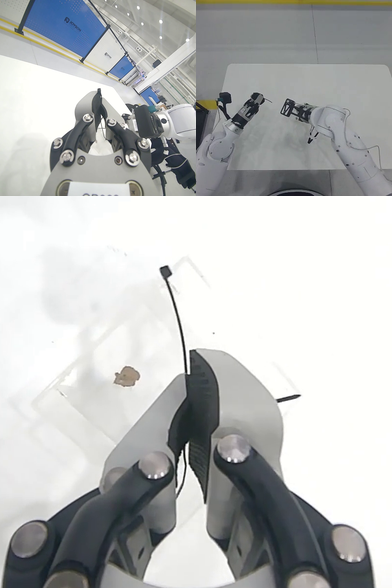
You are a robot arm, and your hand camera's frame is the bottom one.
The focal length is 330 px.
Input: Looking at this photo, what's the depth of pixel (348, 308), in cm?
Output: Approximately 22 cm.
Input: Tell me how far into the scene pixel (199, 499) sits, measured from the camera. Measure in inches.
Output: Approximately 9 in.
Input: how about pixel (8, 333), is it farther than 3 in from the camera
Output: Yes.
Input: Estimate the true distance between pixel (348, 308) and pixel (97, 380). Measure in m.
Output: Approximately 0.17 m.
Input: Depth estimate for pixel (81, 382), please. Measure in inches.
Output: Approximately 7 in.
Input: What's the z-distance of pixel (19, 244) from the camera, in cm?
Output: Approximately 16 cm.
